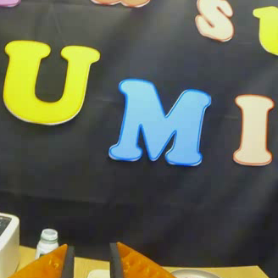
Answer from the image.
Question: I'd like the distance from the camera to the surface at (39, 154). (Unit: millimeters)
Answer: 871 millimeters.

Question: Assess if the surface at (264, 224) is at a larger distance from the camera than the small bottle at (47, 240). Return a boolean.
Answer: True

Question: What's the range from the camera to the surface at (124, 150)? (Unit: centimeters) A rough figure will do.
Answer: 94 centimeters.

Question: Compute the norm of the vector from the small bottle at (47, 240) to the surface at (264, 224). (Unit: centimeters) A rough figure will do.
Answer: 90 centimeters.

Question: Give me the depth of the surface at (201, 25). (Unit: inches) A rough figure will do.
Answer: 42 inches.

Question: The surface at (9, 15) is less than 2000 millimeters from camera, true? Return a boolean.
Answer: True

